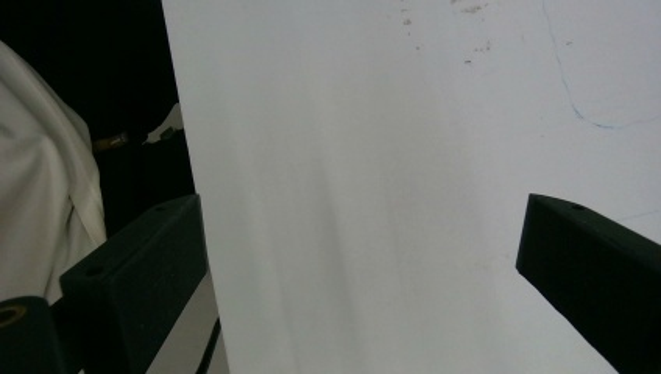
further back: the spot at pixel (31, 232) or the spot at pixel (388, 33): spot at pixel (31, 232)
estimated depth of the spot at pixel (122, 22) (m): 0.450
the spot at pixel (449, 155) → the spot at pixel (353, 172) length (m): 0.077
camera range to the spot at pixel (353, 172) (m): 0.257
